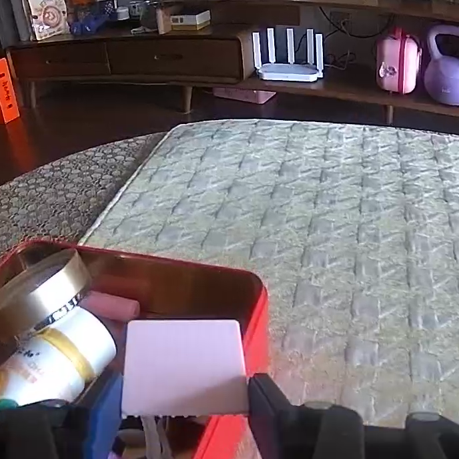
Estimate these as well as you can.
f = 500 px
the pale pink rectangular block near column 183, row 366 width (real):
3.7 centimetres.
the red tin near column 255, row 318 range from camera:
26.1 centimetres.
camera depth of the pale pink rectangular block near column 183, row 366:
14.6 centimetres.
